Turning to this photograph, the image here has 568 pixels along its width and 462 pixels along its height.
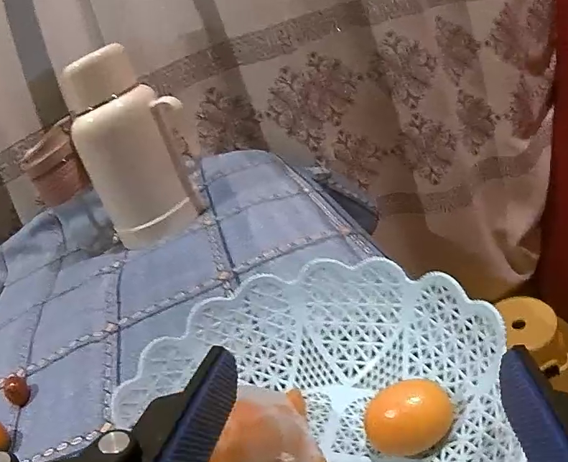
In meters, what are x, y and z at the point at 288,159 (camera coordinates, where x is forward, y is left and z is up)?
(0.773, -0.006, 0.126)

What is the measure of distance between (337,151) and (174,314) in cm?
51.2

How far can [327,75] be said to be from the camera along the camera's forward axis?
774 mm

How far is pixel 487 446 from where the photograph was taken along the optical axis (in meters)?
0.159

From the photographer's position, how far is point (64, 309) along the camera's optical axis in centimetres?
46.6

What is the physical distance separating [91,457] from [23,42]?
2.570ft

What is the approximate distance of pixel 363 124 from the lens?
82.4 cm

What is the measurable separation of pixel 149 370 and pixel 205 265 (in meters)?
0.196

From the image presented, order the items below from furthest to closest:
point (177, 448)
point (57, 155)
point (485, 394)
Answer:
1. point (57, 155)
2. point (485, 394)
3. point (177, 448)

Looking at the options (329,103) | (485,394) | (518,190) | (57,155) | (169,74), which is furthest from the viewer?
(518,190)

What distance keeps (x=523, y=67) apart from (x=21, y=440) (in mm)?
1047

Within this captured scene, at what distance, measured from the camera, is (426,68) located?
28.97 inches

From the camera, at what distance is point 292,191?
0.539m

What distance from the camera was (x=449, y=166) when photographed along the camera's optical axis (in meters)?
0.824

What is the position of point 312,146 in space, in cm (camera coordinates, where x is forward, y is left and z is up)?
(73.7, -4.6, 14.3)

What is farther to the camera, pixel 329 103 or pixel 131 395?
pixel 329 103

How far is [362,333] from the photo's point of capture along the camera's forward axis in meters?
0.262

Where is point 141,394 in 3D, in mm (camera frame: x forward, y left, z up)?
(240, 87, -94)

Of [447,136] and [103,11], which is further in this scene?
[447,136]

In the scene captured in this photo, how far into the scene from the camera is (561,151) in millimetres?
889

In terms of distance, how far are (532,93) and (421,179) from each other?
34.9 centimetres

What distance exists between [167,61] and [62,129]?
0.853 ft

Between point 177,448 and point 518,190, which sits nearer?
point 177,448
